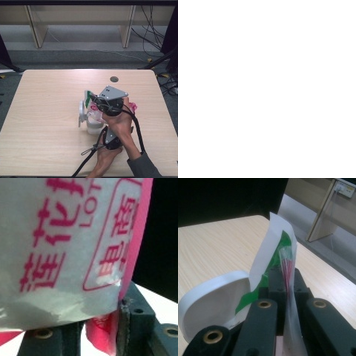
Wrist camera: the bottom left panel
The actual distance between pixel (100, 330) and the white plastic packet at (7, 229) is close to 6 cm.
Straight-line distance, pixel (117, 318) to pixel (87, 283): 2 cm.
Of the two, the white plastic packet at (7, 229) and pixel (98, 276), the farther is pixel (98, 276).
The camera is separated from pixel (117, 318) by 8 cm.
